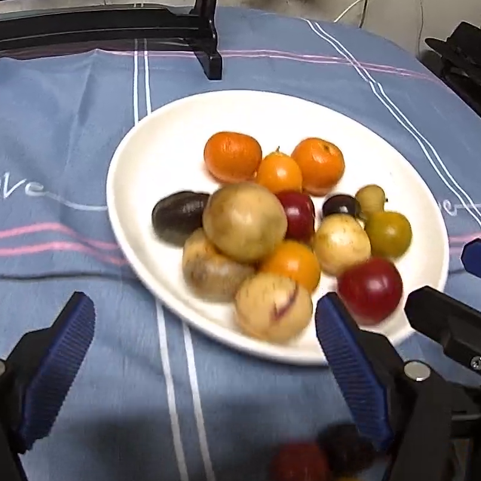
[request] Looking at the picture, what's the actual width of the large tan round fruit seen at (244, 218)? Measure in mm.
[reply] About 43 millimetres.
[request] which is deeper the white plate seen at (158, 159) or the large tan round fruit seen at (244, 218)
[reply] It would be the white plate.
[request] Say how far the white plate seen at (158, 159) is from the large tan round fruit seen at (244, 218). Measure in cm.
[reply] I get 11.7 centimetres.
